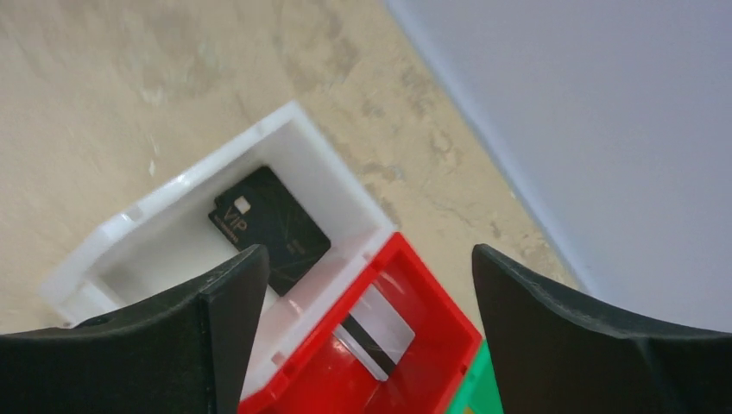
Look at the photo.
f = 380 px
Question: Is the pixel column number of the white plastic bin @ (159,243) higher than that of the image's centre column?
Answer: no

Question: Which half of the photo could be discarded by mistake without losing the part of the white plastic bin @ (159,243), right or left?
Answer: right

